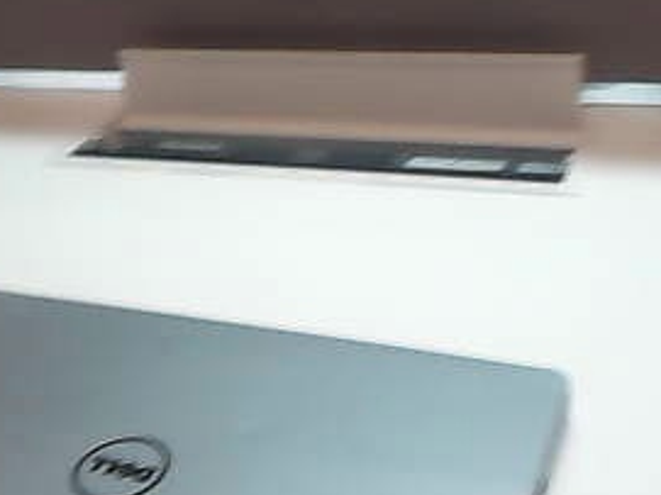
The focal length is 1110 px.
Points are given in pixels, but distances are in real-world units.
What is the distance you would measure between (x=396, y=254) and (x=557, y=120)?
0.20 m

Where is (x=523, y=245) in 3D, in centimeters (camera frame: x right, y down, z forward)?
(11.0, -0.2, 64.2)

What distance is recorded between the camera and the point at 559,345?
0.55 m

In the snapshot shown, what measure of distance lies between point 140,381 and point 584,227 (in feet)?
0.92

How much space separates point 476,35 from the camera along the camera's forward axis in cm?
80.4

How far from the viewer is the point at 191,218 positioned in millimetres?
715

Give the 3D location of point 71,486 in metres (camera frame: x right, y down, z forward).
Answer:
(-0.105, 0.096, 0.458)

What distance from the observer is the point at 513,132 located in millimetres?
785

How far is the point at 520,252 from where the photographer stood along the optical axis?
0.63m

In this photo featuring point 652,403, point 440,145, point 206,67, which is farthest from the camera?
point 206,67

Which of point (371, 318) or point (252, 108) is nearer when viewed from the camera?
point (371, 318)

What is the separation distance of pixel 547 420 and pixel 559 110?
1.177 feet

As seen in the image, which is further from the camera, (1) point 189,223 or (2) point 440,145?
(2) point 440,145

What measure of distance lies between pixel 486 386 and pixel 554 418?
0.116 feet

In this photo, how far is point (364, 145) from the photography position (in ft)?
2.61

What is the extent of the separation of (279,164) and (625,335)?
305 mm

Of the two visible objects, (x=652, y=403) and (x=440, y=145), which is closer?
(x=652, y=403)

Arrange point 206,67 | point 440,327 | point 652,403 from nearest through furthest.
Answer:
point 652,403
point 440,327
point 206,67

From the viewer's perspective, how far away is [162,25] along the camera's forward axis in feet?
2.92

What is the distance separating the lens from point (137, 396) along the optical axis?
50.9 cm

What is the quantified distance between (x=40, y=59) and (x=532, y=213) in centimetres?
49.0

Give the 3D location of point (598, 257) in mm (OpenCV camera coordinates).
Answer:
(147, 5, 620)

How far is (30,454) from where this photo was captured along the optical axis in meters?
0.48
